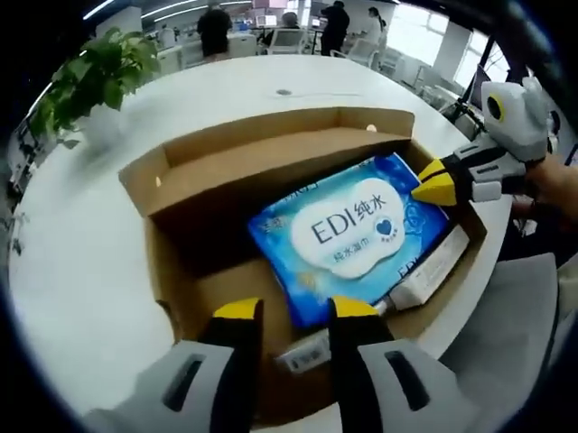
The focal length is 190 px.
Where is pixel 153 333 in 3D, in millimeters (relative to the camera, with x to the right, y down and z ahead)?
(-150, 125, 128)

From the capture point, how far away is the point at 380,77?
707mm

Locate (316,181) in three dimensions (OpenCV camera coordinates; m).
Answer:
(0.019, -0.031, 0.173)

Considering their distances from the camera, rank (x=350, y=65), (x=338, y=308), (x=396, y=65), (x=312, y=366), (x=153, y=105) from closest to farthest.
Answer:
(x=338, y=308), (x=312, y=366), (x=153, y=105), (x=350, y=65), (x=396, y=65)

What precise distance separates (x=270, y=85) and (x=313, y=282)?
1.721 ft

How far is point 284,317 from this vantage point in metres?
0.158

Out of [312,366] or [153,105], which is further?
[153,105]

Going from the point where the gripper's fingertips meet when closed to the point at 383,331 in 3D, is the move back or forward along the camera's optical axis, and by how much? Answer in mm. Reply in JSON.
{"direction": "back", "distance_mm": 54}

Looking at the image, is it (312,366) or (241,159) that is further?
(241,159)

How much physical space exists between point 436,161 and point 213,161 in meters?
0.245

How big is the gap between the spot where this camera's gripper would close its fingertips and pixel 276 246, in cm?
3.7

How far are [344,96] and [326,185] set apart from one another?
1.402 ft

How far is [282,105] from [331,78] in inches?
12.67

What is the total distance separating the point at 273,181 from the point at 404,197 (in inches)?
5.05

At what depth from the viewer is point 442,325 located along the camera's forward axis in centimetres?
15.9

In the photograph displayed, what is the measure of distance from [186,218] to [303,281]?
0.101 metres

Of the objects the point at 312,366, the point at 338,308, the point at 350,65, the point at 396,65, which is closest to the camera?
the point at 338,308

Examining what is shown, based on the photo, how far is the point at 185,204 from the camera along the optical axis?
0.121 meters

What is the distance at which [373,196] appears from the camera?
16.7cm

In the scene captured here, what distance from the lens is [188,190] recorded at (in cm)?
12.7

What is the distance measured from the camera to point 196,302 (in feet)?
0.438

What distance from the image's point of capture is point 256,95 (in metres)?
0.397

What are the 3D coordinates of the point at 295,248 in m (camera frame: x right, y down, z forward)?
(0.000, 0.026, 0.146)

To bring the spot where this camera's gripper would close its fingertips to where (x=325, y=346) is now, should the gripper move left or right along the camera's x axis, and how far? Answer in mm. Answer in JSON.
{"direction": "right", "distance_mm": 26}

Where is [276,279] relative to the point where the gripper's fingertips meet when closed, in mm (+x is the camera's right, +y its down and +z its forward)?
(-16, 12, 54)

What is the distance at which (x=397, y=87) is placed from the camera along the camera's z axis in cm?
64.3

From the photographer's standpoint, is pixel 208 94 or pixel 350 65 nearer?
pixel 208 94
